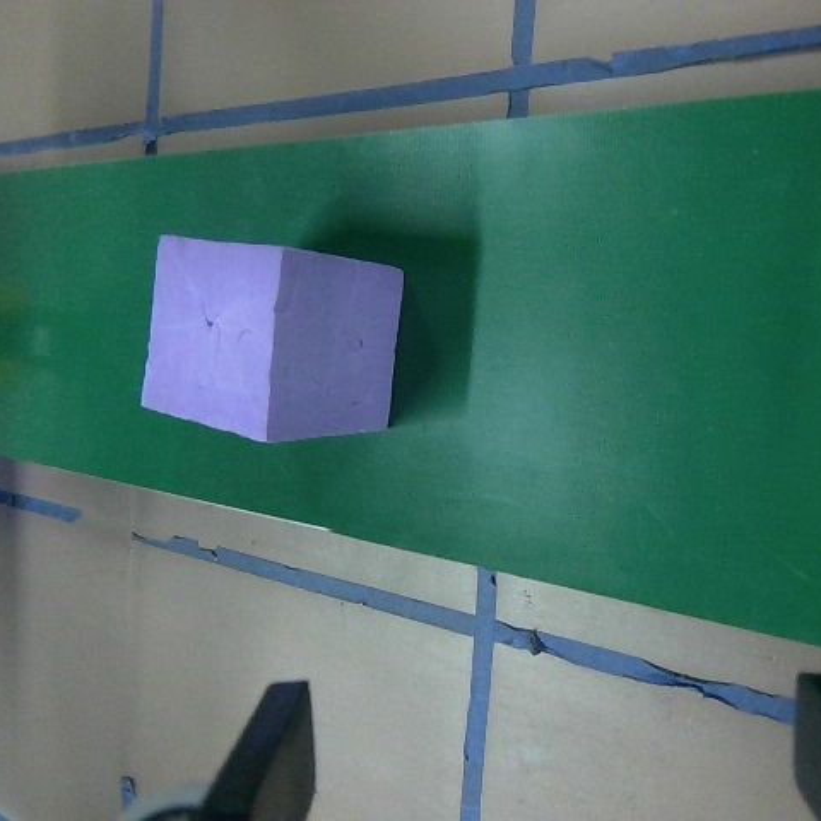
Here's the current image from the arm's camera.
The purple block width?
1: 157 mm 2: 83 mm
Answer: 2
